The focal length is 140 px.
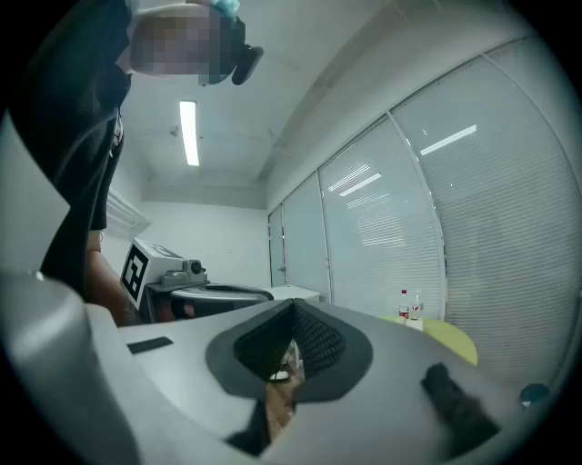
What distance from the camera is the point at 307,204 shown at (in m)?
1.986

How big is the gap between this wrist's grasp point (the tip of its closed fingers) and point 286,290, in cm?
198.7

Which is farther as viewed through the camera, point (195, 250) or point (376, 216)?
point (195, 250)

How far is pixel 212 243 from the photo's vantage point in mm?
2853

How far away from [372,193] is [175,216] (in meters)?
3.746

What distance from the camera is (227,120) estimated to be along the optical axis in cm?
186.2

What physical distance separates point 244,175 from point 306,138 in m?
2.071

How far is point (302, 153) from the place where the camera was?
84.30 inches

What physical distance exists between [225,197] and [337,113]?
2.968 m

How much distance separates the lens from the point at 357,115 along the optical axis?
1.168m

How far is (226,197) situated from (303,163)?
7.003 feet

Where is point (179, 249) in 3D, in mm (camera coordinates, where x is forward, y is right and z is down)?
(2523, -2506, 407)

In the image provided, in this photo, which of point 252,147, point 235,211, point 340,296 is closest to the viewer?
point 340,296

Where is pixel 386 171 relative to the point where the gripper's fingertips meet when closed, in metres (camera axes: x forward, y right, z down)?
(0.868, 0.806, -0.561)

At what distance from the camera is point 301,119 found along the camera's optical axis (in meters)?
2.099

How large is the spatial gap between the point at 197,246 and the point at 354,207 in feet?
10.293

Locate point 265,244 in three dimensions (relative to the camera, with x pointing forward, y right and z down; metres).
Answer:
(3.372, -0.689, 0.345)

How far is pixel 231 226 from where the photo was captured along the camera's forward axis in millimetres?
3111

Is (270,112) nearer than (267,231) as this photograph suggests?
Yes

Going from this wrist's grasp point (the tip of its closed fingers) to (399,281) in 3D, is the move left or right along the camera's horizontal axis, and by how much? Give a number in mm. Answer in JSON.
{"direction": "right", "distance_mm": 829}

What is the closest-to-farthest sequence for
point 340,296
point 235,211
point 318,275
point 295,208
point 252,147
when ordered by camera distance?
point 340,296 → point 318,275 → point 295,208 → point 252,147 → point 235,211

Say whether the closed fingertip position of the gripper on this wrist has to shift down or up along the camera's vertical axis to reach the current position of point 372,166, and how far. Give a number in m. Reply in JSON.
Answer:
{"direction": "up", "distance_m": 0.650}

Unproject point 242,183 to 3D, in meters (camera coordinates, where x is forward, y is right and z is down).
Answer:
(3.444, -1.346, -1.264)

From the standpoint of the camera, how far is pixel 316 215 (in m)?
1.786

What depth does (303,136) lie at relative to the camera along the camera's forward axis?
7.030 feet

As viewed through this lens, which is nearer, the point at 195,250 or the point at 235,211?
the point at 195,250

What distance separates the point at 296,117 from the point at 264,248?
289.9cm
